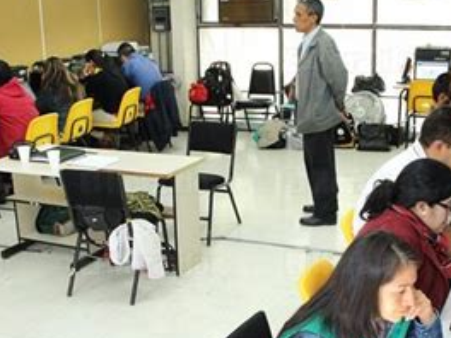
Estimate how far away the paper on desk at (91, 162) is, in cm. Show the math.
Endpoints: (66, 162), (116, 162)
True size ≈ 31.8 cm
Size in pixels = 116 - 66 = 50 px
Focal length ≈ 770 px
Depth = focal length * true size / size in pixels = 770 * 31.8 / 50 = 489.7 cm
